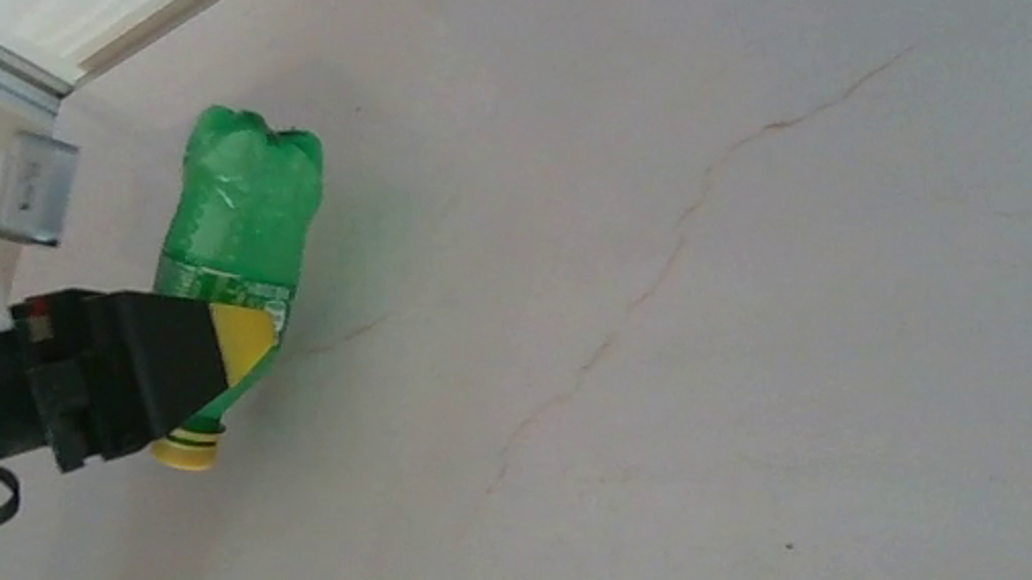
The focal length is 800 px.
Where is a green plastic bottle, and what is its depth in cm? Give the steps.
Pixel: (253, 178)
Opposite edges: (157, 276), (290, 308)
Apparent size = sqrt((290 - 157)^2 + (308 - 276)^2) = 137 px
True size ≈ 6.1 cm
Depth = focal length * true size / apparent size = 800 * 6.1 / 137 = 35.6 cm
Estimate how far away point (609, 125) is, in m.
0.326
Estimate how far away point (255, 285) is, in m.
0.364
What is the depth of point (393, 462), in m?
0.352
